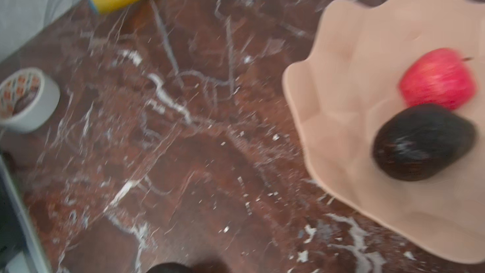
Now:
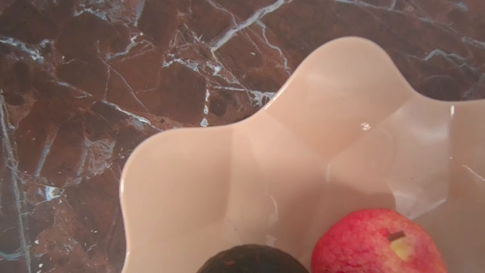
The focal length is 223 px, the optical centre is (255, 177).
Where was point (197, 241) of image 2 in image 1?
[337, 62]
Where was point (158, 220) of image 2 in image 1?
[329, 37]
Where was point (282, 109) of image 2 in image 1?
[394, 3]
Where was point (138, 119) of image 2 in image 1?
[298, 32]
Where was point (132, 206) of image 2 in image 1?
[324, 24]
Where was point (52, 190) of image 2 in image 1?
[248, 58]
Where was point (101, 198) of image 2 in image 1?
[273, 64]
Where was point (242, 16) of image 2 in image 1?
out of view
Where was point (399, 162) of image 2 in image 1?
[454, 40]
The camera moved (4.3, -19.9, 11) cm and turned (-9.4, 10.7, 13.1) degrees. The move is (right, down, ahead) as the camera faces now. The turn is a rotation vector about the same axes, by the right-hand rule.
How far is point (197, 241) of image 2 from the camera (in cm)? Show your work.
Match in image 1: (337, 62)
Lens distortion: small, but non-square pixels can throw off triangulation
Estimated depth ≈ 11.8 cm
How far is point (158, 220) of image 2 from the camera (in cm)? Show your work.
Match in image 1: (329, 37)
Lens distortion: small, but non-square pixels can throw off triangulation
Estimated depth ≈ 10.2 cm
